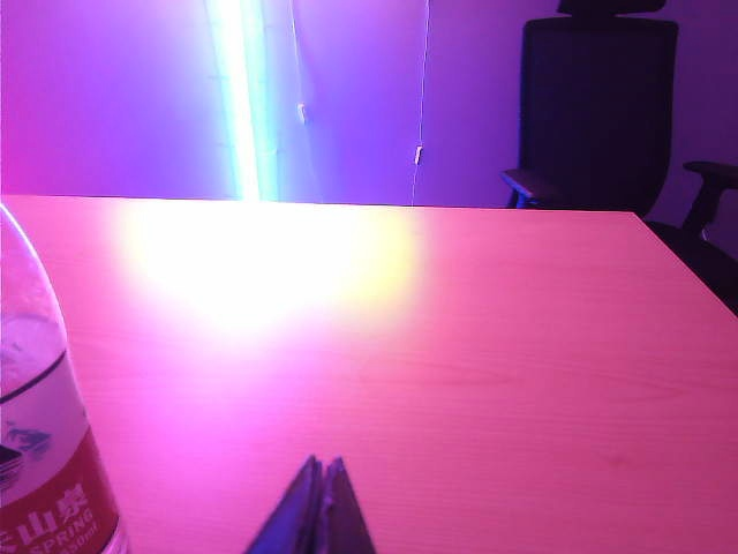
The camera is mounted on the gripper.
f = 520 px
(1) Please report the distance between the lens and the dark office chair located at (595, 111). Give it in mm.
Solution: 1391
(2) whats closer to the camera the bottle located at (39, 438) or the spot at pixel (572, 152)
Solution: bottle located at (39, 438)
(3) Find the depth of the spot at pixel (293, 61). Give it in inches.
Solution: 69.6
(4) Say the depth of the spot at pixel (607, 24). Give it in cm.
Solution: 134.7
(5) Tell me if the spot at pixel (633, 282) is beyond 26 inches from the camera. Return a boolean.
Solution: false
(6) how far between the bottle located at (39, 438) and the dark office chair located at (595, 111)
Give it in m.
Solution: 1.477
